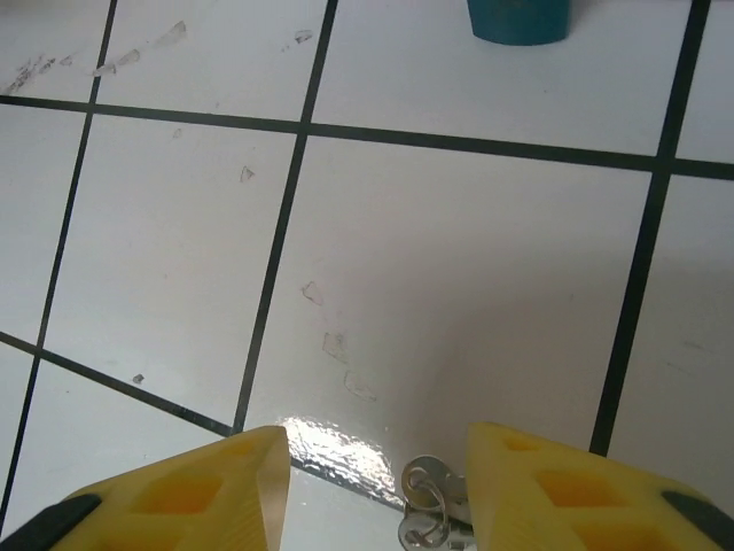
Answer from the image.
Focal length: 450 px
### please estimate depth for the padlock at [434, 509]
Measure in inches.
Roughly 4.7 in

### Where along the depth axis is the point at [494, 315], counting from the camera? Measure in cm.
Roughly 11.8 cm

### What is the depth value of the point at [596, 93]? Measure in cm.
Roughly 11.3 cm

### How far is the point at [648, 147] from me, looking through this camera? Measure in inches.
Roughly 4.2 in

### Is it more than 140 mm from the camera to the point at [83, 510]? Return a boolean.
False

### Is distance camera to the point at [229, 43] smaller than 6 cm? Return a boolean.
False

